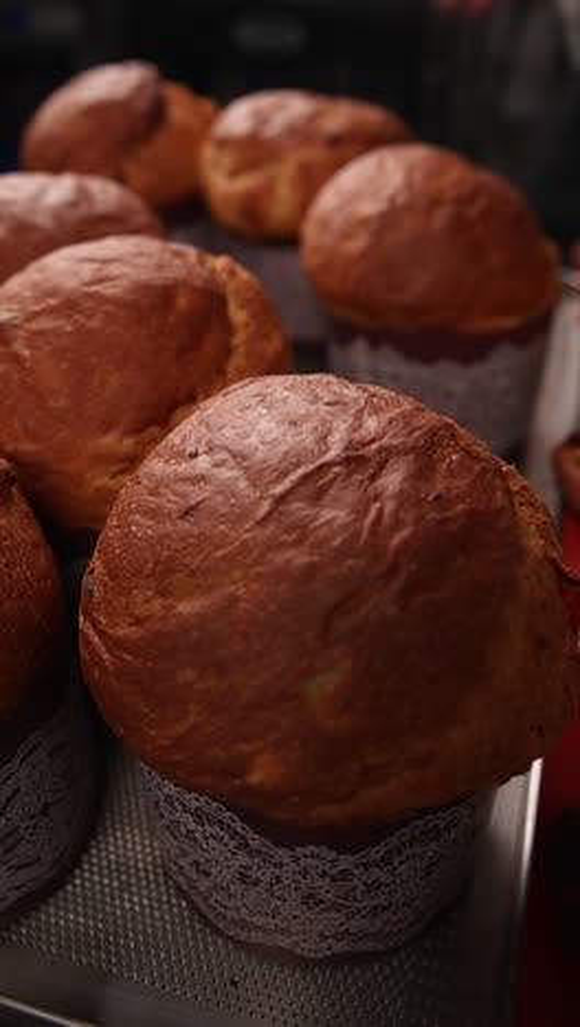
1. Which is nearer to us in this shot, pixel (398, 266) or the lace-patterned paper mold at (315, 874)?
It looks like the lace-patterned paper mold at (315, 874) is nearer.
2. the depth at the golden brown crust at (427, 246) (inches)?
That's 25.0 in.
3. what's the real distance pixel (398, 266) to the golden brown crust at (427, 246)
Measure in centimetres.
Best guess: 1.6 cm.
